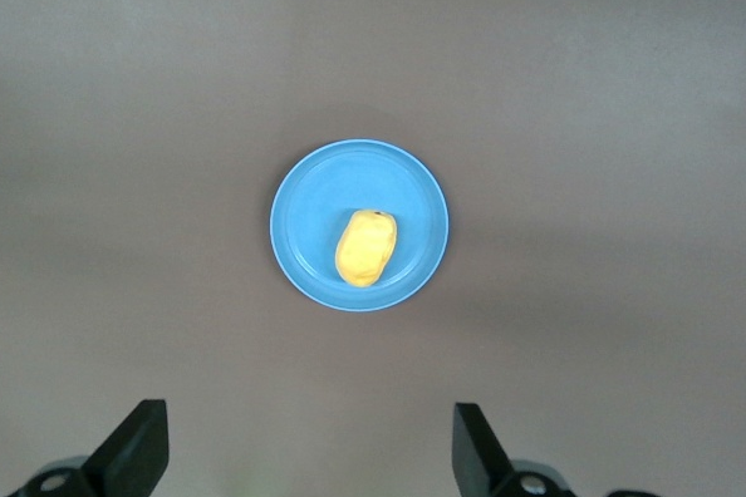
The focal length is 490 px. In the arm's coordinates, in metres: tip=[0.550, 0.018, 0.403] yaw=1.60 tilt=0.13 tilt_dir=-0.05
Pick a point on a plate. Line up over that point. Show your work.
Plate: pixel (305, 203)
Going straight down, the gripper lands at: (337, 203)
Offset right in the picture ≈ -0.036 m
Offset up in the picture ≈ -0.001 m
Picture right, in the arm's axes = (cos(yaw), sin(yaw)) = (cos(1.60), sin(1.60)) = (-0.029, 1.000)
Picture up, in the arm's axes = (-sin(yaw), cos(yaw)) = (-1.000, -0.029)
Move = offset right × picture right + offset up × picture up = -0.036 × (-0.029, 1.000) + (-0.001) × (-1.000, -0.029) = (0.002, -0.036) m
Goal = tip + move = (0.550, 0.018) + (0.002, -0.036) = (0.552, -0.018) m
Distance to move = √(0.002² + (-0.036)²) = 0.036 m
Lined up to begin with (within 0.02 m)? 0.036 ≥ 0.02, so no
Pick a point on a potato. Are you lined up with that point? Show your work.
Potato: pixel (367, 247)
Going straight down, the gripper lands at: (337, 203)
Offset right in the picture ≈ 0.032 m
Offset up in the picture ≈ -0.041 m
Picture right, in the arm's axes = (cos(yaw), sin(yaw)) = (cos(1.60), sin(1.60)) = (-0.029, 1.000)
Picture up, in the arm's axes = (-sin(yaw), cos(yaw)) = (-1.000, -0.029)
Move = offset right × picture right + offset up × picture up = 0.032 × (-0.029, 1.000) + (-0.041) × (-1.000, -0.029) = (0.040, 0.033) m
Goal = tip + move = (0.550, 0.018) + (0.040, 0.033) = (0.590, 0.051) m
Distance to move = √(0.040² + 0.033²) = 0.052 m
Lined up (within 0.02 m)? 0.052 ≥ 0.02, so no
